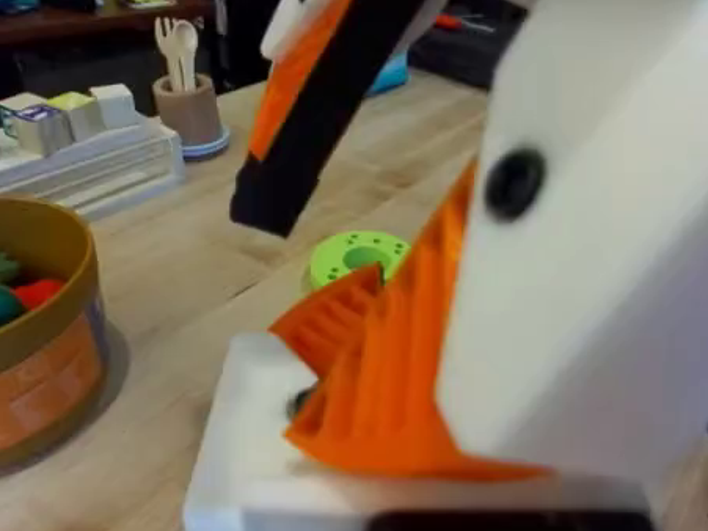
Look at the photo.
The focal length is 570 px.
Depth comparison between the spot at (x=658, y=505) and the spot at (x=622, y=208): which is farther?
the spot at (x=658, y=505)
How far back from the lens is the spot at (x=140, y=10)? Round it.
56 inches
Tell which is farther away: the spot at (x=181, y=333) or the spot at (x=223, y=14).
the spot at (x=223, y=14)
